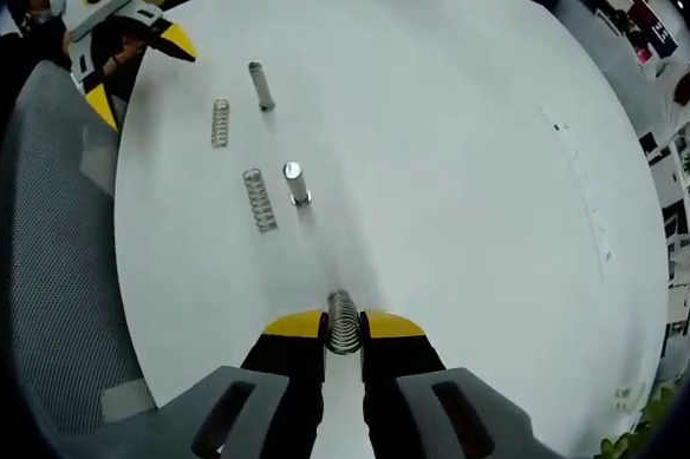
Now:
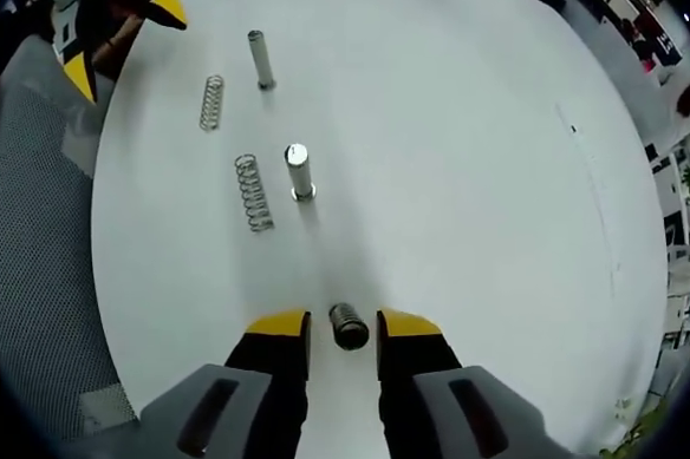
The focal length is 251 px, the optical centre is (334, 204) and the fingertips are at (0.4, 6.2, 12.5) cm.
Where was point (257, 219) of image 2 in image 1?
[264, 221]
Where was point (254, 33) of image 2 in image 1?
[254, 65]
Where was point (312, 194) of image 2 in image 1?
[308, 199]
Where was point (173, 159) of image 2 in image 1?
[188, 174]
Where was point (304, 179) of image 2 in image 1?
[300, 188]
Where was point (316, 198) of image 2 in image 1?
[311, 203]
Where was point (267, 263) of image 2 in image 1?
[274, 259]
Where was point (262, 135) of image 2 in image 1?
[266, 150]
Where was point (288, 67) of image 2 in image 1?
[286, 89]
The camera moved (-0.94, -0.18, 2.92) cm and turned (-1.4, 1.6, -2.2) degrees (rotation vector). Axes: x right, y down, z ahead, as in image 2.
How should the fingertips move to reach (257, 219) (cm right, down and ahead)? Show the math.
Same point in image 1: (264, 221)
Lens distortion: small
Without the rotation = (264, 221) rotated by (1.4, -1.6, 2.2) degrees = (256, 212)
Disparity in y = 212 − 219 = -7 px, too small to triangulate
Depth ≈ 16.6 cm
Right of the camera = (x − centre x) × depth / focal length = (257 − 334) × 16.6 / 251 = -5.1 cm
Down from the camera = (y − centre y) × depth / focal length = (219 − 204) × 16.6 / 251 = 1.0 cm
From the fingertips = (right, down, depth) − fingertips = (-5.1, 1.0, 16.6) − (0.4, 6.2, 12.5) = (-5.5, -5.2, 4.1) cm
Is that point where the fingertips would close? no
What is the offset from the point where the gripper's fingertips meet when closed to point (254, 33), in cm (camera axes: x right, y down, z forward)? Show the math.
Same point in image 1: (254, 65)
Lens distortion: too large to triangulate
Depth ≈ 14.3 cm
Right of the camera ≈ -5.7 cm
Down from the camera ≈ -12.3 cm
From the fingertips = (right, down, depth) − fingertips = (-5.7, -12.3, 14.3) − (0.4, 6.2, 12.5) = (-6.1, -18.5, 1.8) cm
Is that point where the fingertips would close? no
